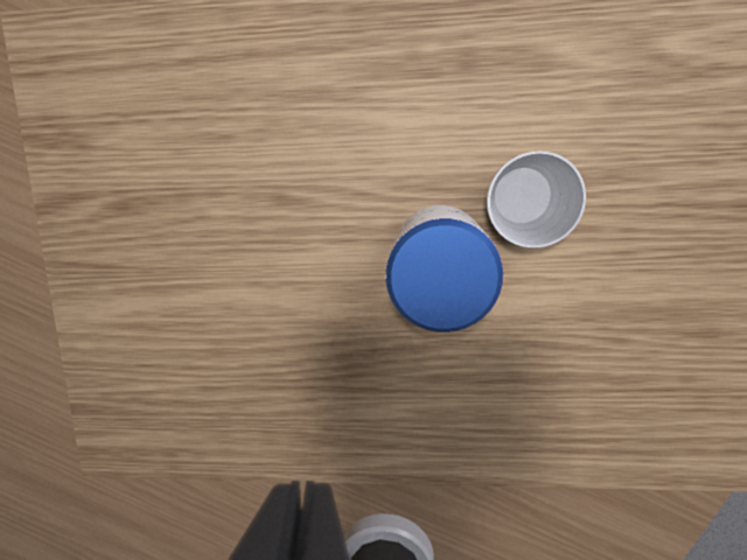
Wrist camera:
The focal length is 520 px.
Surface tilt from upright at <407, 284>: 90 deg
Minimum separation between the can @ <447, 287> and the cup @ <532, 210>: 0.8 centimetres
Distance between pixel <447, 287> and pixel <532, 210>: 13.4 centimetres
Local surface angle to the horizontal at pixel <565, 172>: 82 deg
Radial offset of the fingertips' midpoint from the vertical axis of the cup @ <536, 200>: 10.1 centimetres
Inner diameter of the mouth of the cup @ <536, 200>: 6.3 centimetres
